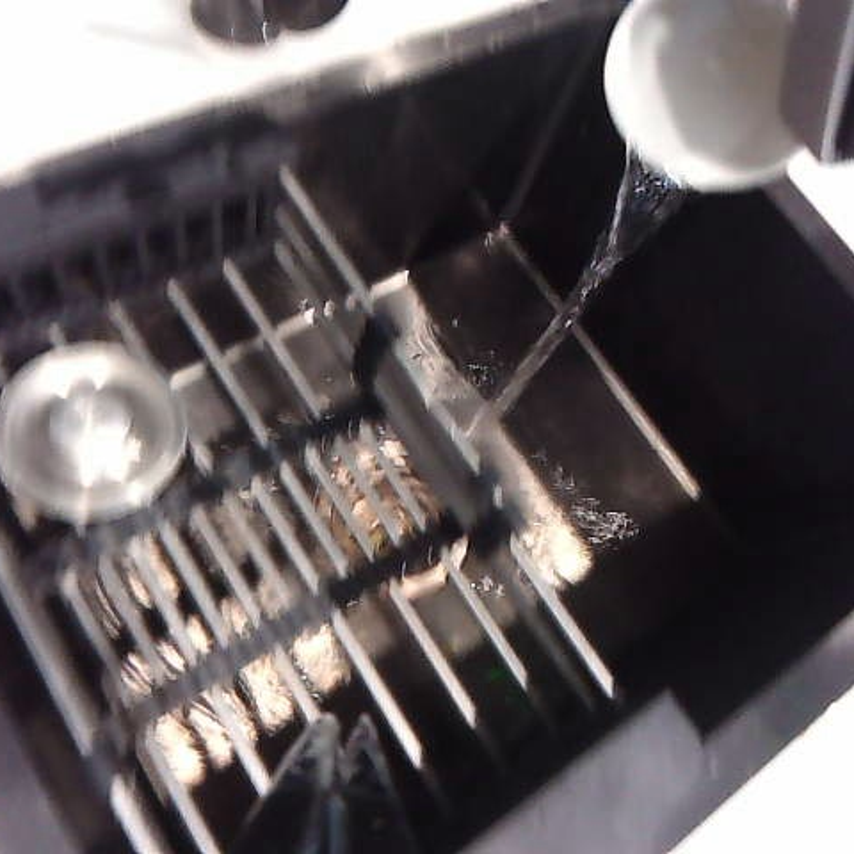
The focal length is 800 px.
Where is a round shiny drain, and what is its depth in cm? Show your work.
Location: (88, 433)
Edges: (15, 377), (159, 493)
Size in the image = √((159 - 15)² + (493 - 377)²) = 185 px
True size ≈ 8.9 cm
Distance from the camera = focal length · true size / size in the image = 800 · 8.9 / 185 = 38.5 cm
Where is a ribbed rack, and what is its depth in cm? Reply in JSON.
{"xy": [319, 536], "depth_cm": 40.4}
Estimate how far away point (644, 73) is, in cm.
33.2
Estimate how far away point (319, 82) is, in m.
0.424
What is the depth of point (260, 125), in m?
0.402
